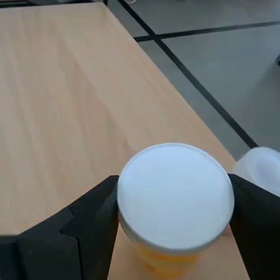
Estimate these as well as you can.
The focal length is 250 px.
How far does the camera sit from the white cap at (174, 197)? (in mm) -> About 92 millimetres.
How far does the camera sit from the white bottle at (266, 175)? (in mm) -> About 128 millimetres.
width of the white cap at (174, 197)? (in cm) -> 4.2 centimetres
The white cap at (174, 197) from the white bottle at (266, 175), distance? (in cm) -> Best guess: 6.3 centimetres.
